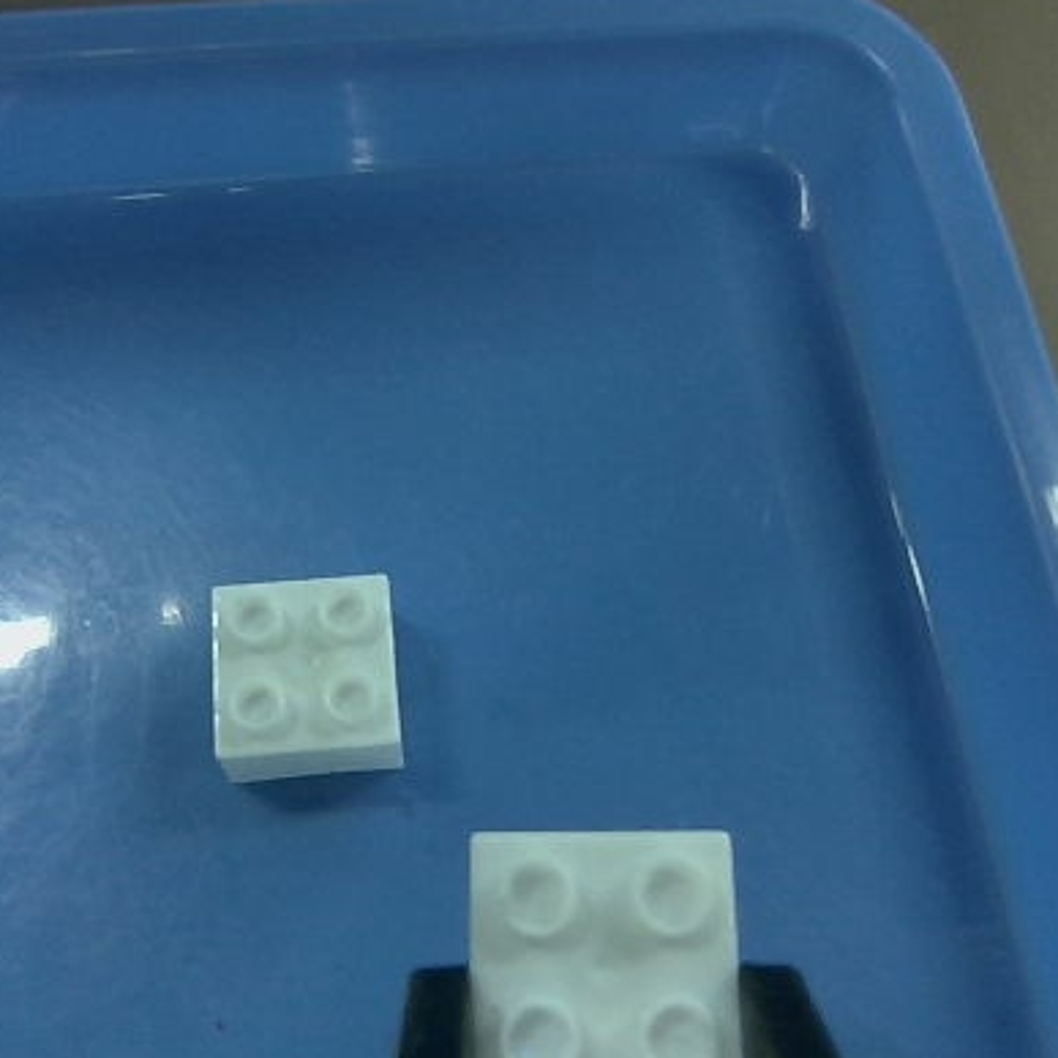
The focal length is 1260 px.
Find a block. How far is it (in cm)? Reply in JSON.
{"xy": [603, 958], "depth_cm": 15.1}
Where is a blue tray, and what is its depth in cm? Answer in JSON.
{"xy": [598, 314], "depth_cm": 27.9}
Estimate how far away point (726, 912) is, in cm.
15.3
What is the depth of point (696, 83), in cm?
28.4
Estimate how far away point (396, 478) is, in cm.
26.2
